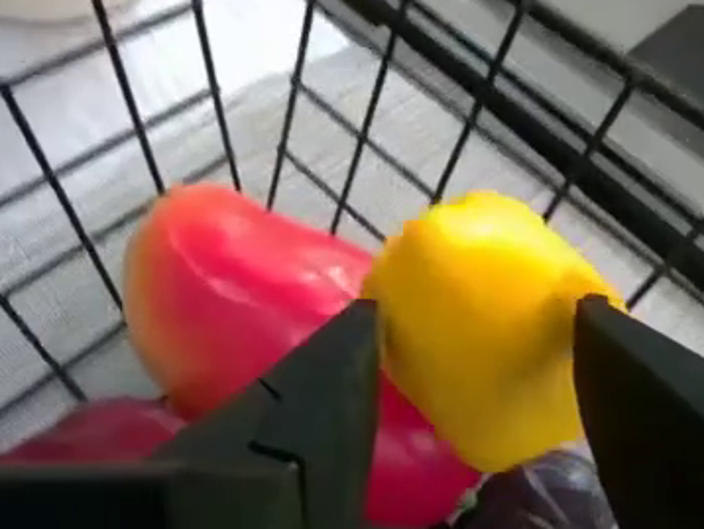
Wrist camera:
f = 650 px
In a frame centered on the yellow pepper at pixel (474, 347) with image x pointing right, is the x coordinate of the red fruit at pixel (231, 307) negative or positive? Negative.
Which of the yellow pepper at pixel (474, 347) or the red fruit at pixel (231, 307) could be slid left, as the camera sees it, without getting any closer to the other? The red fruit.
